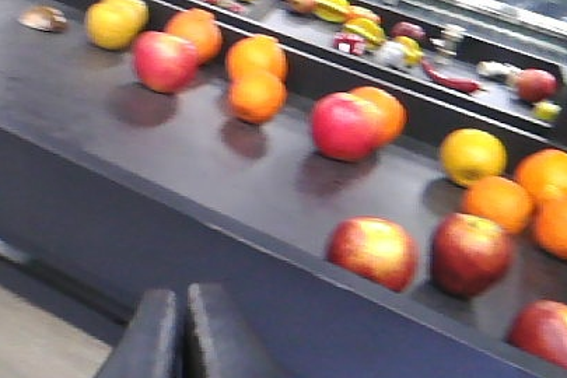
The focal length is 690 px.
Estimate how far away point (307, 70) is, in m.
1.206
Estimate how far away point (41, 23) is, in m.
1.167
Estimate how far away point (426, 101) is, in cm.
114.7
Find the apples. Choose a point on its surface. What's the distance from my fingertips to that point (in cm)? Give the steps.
Where the fingertips would meet: at (186, 333), depth ≈ 12.0 cm
Apples: at (374, 249), depth ≈ 59.2 cm
Ahead = object depth − fingertip depth = 59.2 − 12.0 = 47.2 cm
Right of the fingertips ≈ 16.1 cm
Down from the fingertips ≈ 4.6 cm
Distance = √(ahead² + right² + down²) = √(47.2² + 16.1² + 4.6²) = 50.1 cm
